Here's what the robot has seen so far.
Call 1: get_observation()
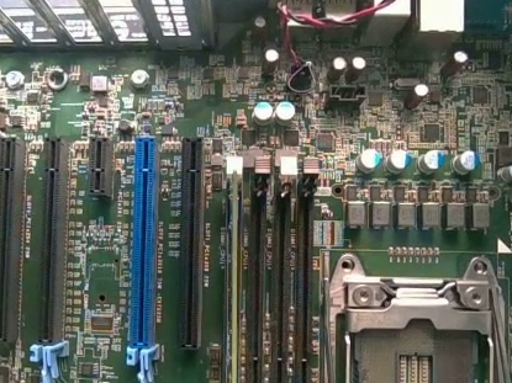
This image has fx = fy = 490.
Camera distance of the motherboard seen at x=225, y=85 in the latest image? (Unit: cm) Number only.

22.3

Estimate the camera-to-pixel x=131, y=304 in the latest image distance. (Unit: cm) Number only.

19.9

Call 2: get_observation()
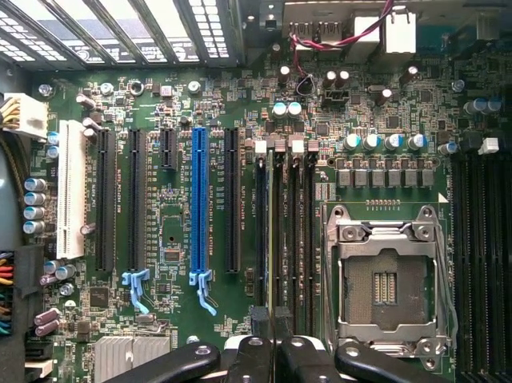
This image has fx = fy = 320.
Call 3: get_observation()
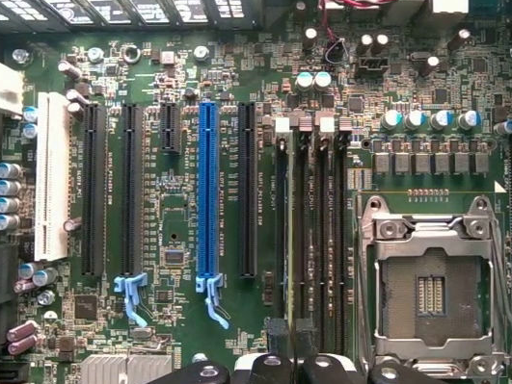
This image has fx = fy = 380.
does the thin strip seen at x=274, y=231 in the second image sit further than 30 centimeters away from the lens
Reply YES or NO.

NO.

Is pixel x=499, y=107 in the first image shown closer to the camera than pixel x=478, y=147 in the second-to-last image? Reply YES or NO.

NO.

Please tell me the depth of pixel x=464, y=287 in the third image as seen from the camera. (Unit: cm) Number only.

19.5

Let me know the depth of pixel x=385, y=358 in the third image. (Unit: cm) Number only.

19.4

